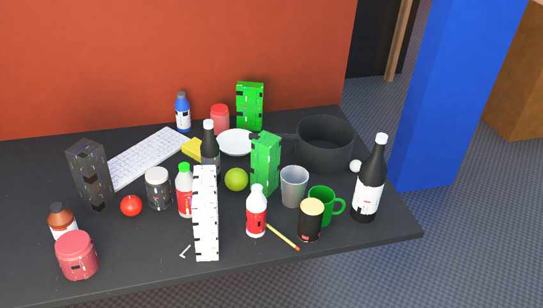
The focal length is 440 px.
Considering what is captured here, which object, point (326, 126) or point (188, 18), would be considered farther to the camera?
point (326, 126)

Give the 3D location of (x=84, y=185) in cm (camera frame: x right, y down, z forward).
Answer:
(-52.5, 8.8, 123.4)

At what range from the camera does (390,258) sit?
2067 millimetres

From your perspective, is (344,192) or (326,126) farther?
(326,126)

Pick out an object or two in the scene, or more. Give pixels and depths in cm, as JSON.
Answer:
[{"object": "keyboard", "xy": [144, 156], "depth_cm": 149.0}, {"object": "pot", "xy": [322, 137], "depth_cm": 161.9}, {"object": "box", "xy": [265, 161], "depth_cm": 129.8}, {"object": "bottle", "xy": [184, 190], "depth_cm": 123.5}]

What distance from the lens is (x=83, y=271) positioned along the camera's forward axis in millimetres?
1103

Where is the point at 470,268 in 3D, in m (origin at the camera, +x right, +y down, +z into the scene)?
(0.926, 0.533, 2.044)

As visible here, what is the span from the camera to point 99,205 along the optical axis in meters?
1.276

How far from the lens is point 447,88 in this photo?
6.628 feet

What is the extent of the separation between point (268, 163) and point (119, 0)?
2.251 ft

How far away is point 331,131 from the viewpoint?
1.594 meters

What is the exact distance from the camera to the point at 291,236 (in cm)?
127.0

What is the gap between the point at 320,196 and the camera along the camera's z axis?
1.323 meters

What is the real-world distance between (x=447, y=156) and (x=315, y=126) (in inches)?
42.36

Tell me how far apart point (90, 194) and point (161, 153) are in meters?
0.316

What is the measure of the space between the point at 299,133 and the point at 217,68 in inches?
14.90

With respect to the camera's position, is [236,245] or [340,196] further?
[340,196]

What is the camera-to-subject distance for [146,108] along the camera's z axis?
5.306ft
